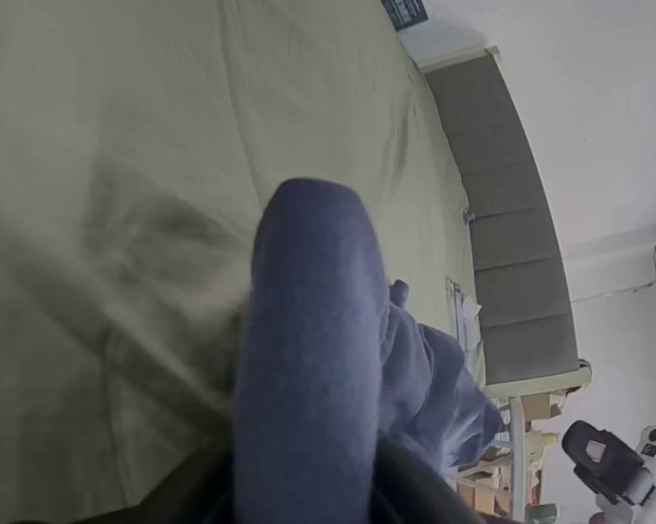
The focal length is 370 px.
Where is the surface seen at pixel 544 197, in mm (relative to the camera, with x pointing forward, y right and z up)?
(1007, 665, 190)

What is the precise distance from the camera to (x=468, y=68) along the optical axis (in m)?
1.235

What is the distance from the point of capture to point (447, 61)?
4.165 ft

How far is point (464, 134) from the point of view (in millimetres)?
1181

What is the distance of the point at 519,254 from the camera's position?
1.009 m

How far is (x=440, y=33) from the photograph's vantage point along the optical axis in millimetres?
1153

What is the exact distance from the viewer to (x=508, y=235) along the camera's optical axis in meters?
1.038

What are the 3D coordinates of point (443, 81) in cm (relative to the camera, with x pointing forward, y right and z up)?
(127.3, 45.3, 68.7)

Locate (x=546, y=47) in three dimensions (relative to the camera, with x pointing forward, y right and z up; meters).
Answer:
(1.196, 0.917, 0.865)

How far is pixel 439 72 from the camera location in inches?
50.93

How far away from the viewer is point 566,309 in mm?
912

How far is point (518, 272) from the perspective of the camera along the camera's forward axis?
39.36 inches

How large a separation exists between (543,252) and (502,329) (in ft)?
0.839
